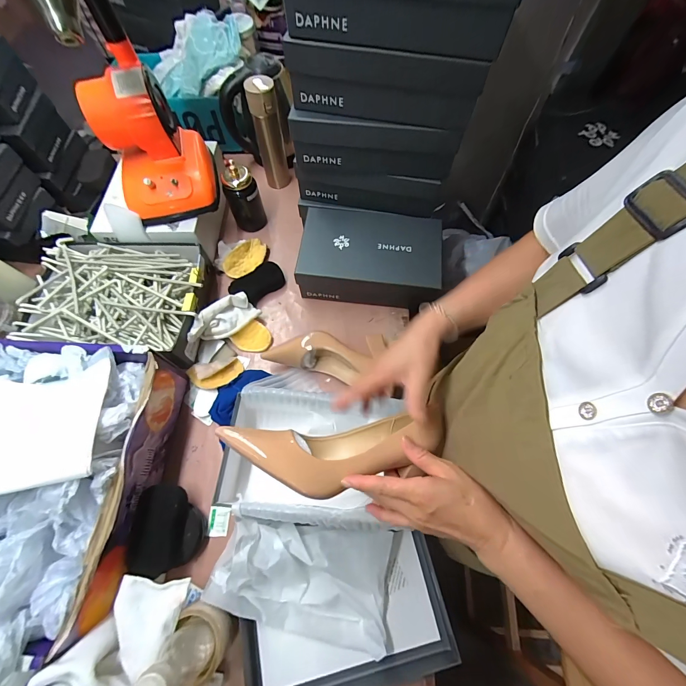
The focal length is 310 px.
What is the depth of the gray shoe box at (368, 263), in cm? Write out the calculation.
Endpoints: (298, 251), (441, 268)
Actual size ≈ 32.5 cm
Apparent size = √((441 − 298)² + (268 − 251)²) = 144 px
Distance = focal length × actual size ÷ apparent size = 310 × 32.5 ÷ 144 = 70.0 cm
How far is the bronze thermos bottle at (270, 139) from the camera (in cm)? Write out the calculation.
Endpoints: (256, 75), (282, 188)
Actual size ≈ 28.7 cm
Apparent size = √((282 − 256)² + (188 − 75)²) = 116 px
Distance = focal length × actual size ÷ apparent size = 310 × 28.7 ÷ 116 = 76.7 cm
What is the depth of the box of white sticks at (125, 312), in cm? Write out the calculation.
Endpoints: (42, 264), (212, 296)
Actual size ≈ 36.3 cm
Apparent size = √((212 − 42)² + (296 − 264)²) = 173 px
Distance = focal length × actual size ÷ apparent size = 310 × 36.3 ÷ 173 = 65.0 cm
